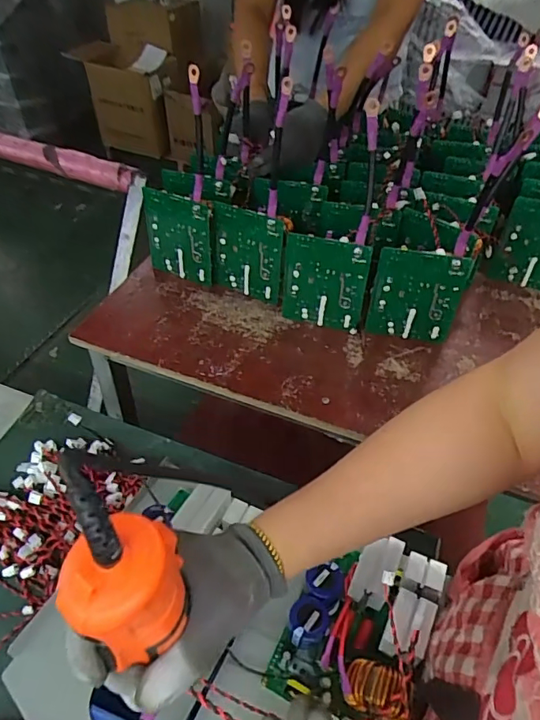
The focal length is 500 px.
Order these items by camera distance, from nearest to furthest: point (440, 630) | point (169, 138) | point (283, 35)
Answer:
point (440, 630) < point (283, 35) < point (169, 138)

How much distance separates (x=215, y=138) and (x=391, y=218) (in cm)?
189.1

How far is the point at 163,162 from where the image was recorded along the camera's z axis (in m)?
2.39

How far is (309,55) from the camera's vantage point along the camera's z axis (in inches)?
39.58

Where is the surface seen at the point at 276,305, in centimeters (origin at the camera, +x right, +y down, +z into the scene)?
(1.1, -9.0, 81.9)

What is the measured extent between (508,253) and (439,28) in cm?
139.3

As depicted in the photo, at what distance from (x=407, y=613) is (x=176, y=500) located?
263mm

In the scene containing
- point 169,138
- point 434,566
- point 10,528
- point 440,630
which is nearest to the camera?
point 440,630

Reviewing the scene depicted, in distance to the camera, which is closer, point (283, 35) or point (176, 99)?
point (283, 35)

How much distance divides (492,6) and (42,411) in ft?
6.43

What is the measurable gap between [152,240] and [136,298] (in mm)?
100

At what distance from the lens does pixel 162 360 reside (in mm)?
719

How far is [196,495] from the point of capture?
484mm

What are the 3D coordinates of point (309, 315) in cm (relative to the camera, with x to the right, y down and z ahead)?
(6.2, -7.0, 78.0)

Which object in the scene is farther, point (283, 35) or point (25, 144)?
point (25, 144)

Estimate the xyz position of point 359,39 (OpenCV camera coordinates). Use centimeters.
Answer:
(17.2, -61.3, 95.7)

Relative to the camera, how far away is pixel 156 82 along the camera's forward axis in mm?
2009

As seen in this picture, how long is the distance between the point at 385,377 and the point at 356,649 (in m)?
0.37

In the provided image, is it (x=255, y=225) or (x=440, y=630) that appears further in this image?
(x=255, y=225)

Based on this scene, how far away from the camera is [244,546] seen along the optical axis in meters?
0.31

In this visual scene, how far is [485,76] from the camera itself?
1799mm

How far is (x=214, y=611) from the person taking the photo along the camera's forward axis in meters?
0.27

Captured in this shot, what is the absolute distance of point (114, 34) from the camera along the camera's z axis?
2165 millimetres
